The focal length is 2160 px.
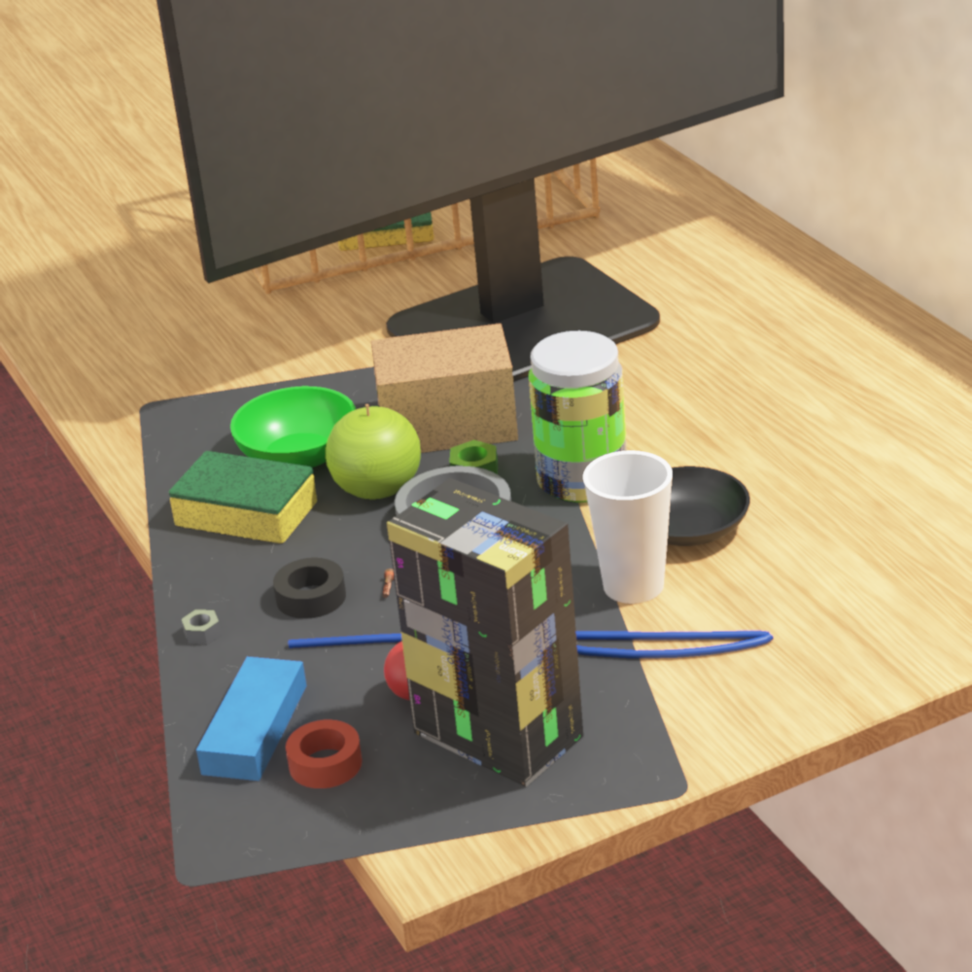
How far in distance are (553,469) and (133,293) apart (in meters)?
0.593

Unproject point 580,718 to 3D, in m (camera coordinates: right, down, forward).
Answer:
(0.066, 0.162, 1.506)

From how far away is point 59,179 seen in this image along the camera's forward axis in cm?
238.9

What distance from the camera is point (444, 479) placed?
1778 mm

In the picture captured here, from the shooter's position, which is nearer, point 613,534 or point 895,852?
point 613,534

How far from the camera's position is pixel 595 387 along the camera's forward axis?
1706 millimetres

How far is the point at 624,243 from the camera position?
7.045 ft

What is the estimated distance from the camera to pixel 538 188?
2.270m

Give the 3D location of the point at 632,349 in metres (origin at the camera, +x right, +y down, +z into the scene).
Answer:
(0.133, -0.125, 1.969)

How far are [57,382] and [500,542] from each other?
29.05 inches

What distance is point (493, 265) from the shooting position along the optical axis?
1979mm

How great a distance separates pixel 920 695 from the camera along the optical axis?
5.005ft

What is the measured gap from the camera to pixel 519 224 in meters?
1.973

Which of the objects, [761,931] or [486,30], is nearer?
[486,30]

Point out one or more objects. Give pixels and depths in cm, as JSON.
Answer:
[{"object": "bowl", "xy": [290, 425], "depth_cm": 188.8}, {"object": "box", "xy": [488, 629], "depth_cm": 141.9}]

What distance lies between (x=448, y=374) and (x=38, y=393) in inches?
16.61

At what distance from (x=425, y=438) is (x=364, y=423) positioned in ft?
0.310
